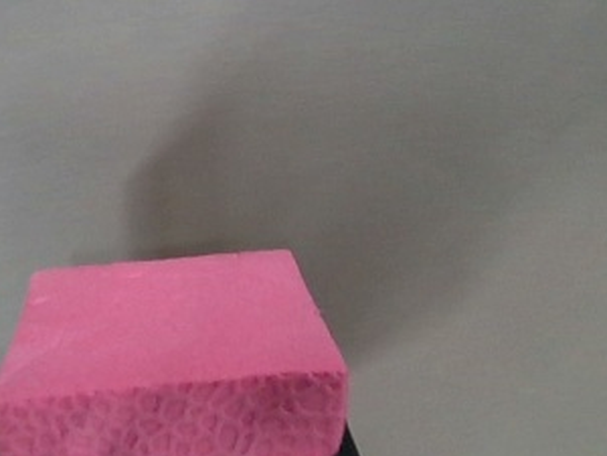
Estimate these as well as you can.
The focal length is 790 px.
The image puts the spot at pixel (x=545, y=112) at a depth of 0.208 meters.
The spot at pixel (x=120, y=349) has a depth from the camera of 0.136 meters.
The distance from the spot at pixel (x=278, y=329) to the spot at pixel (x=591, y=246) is 0.114 meters.
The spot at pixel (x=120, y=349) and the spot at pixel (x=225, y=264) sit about 0.042 meters from each other.
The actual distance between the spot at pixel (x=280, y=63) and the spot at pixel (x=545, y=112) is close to 0.070 meters.
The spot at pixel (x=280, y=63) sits 0.197 meters from the camera.
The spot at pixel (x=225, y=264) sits 0.173 meters from the camera.
